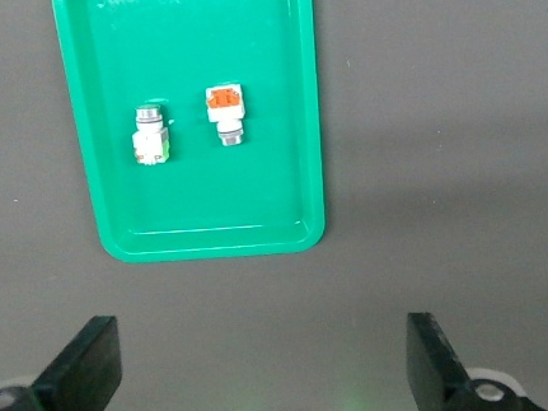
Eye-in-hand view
Is the green tray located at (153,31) left or right of the robot hand?
left

